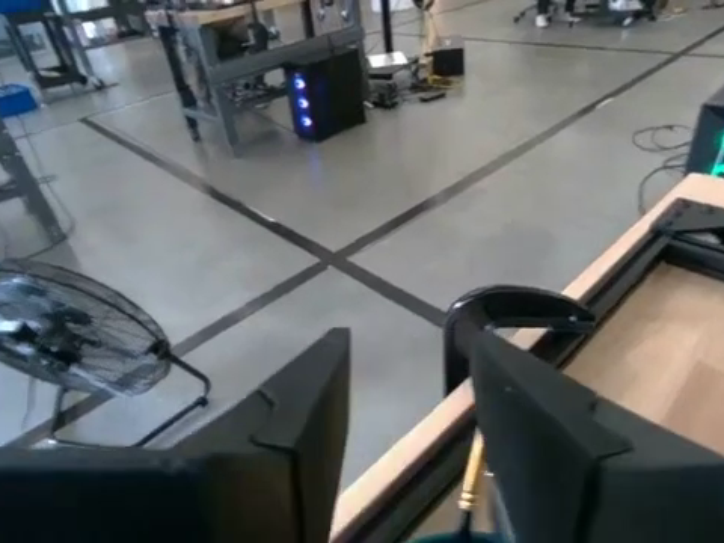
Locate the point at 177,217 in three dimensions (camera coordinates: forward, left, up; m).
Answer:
(2.523, 0.949, 0.275)

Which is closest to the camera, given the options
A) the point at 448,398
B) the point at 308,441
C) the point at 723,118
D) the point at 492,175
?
the point at 308,441

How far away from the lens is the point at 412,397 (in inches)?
54.99

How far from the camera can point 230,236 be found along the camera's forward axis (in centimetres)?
230.7

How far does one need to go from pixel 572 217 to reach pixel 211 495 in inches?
89.29

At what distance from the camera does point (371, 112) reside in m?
3.597

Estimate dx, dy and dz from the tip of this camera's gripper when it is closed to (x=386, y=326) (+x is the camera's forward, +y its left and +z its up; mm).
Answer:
(1546, -73, -166)

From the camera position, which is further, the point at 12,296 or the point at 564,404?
the point at 12,296

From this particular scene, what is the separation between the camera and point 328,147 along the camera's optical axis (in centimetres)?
314.3

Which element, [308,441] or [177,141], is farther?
[177,141]

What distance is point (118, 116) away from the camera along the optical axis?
4.274 meters

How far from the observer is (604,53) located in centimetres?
421.2

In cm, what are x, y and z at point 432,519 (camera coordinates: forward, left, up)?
(25.6, -3.7, -13.1)

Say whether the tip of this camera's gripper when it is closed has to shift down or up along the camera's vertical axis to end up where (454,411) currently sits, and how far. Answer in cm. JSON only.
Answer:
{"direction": "down", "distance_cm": 6.5}

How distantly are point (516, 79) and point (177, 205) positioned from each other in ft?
9.215

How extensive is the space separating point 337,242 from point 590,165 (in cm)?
140.5

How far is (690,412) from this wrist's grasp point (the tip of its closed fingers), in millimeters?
267

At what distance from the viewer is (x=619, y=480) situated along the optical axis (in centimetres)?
5.4

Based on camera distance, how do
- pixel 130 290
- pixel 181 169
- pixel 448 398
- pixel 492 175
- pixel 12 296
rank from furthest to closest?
1. pixel 181 169
2. pixel 492 175
3. pixel 130 290
4. pixel 12 296
5. pixel 448 398

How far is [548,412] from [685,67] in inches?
181.80

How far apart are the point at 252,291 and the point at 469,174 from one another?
52.31 inches

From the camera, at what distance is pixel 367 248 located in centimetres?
208.4

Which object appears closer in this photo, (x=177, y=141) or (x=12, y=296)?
(x=12, y=296)

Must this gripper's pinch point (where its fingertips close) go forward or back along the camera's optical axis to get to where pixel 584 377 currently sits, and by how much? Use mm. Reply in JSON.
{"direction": "forward", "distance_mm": 212}

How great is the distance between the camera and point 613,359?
330mm

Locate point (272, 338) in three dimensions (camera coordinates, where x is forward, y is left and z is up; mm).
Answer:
(1668, 305, -228)

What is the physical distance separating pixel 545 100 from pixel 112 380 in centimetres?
322.9
